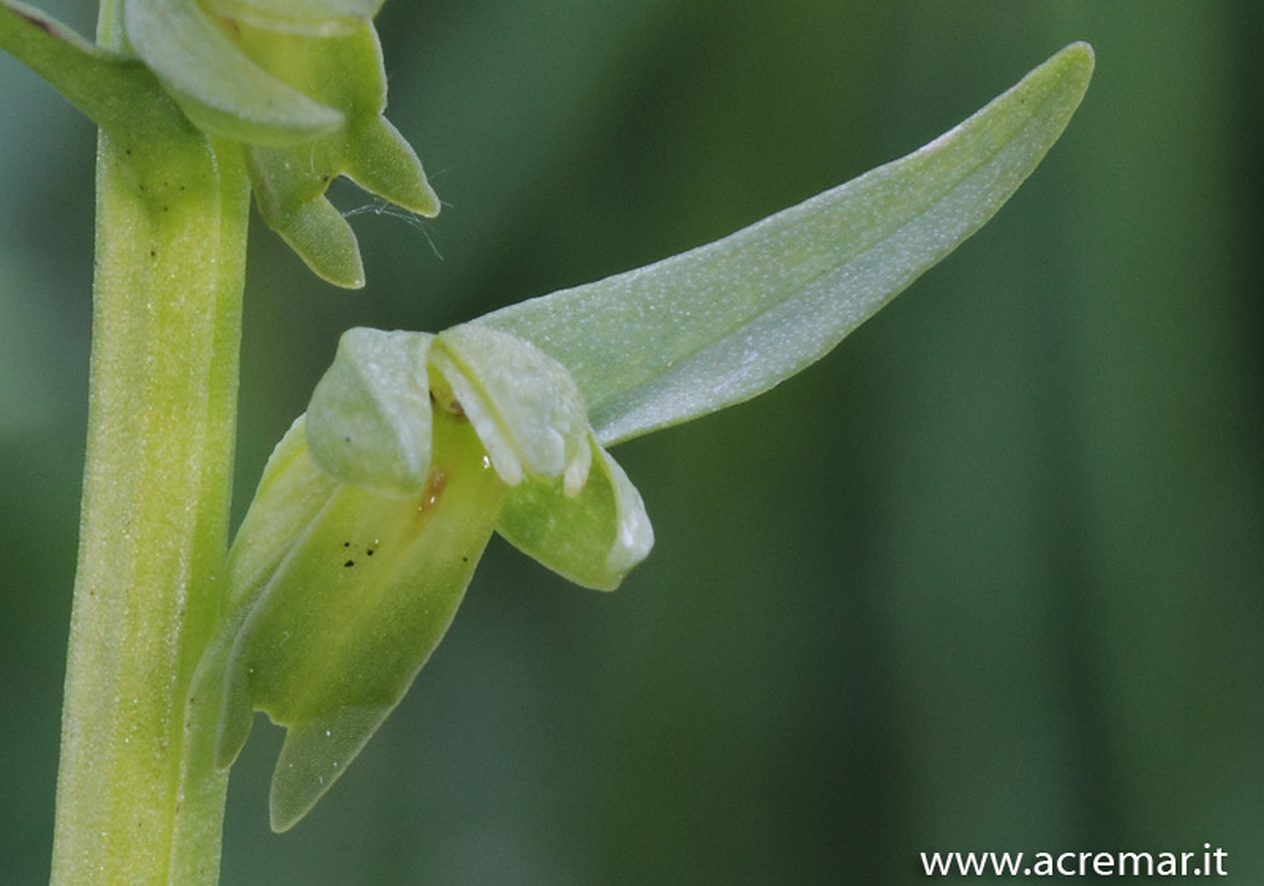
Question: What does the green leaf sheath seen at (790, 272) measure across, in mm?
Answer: 3mm

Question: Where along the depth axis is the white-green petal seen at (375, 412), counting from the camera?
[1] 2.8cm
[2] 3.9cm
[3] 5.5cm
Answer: [2] 3.9cm

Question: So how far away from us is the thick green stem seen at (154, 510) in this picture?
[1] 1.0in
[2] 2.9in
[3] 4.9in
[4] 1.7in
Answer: [4] 1.7in

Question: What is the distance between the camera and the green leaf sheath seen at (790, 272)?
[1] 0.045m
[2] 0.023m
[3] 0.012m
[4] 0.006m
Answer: [1] 0.045m

